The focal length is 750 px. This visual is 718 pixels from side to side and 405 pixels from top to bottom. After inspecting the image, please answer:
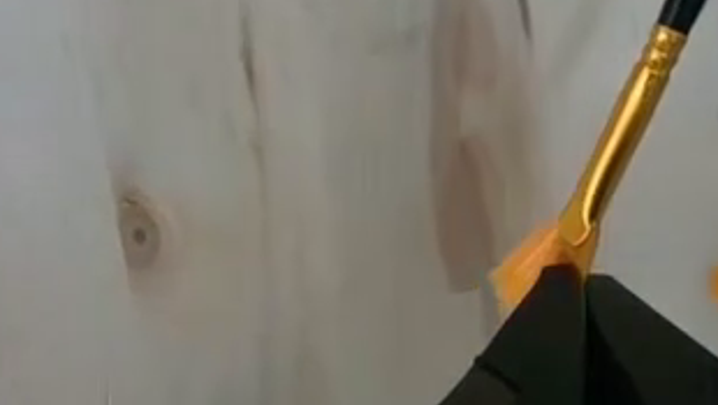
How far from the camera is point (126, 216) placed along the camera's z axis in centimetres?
16.4

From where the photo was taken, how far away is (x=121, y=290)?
0.547 ft

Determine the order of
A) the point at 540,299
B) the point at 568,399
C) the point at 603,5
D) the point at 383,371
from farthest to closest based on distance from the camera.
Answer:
the point at 383,371, the point at 603,5, the point at 540,299, the point at 568,399

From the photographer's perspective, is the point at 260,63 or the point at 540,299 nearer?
the point at 540,299

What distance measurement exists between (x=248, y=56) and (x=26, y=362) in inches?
3.14

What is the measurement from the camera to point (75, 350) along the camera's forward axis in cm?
17.1

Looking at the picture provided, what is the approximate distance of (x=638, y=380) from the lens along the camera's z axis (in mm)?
70

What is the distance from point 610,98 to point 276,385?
0.091 metres

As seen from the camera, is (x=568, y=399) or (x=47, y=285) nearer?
(x=568, y=399)

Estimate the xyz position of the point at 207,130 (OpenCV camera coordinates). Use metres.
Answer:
(-0.029, -0.015, 0.158)

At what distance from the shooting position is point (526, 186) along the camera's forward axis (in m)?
0.148

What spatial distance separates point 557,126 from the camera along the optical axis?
14.5 cm

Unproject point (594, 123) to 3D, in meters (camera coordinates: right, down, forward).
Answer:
(0.047, -0.016, 0.144)

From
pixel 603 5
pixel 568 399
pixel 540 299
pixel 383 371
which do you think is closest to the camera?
pixel 568 399

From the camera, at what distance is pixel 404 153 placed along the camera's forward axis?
152 millimetres

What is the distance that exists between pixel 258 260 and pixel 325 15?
51 millimetres

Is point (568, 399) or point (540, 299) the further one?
point (540, 299)

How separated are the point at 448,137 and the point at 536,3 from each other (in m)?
0.032

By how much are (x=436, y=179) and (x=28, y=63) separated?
0.083 m

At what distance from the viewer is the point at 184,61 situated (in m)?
0.156

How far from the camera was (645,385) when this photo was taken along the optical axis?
0.224 feet

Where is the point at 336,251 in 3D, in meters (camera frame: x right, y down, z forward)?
(-0.004, 0.010, 0.157)

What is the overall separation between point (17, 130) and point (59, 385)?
53 millimetres
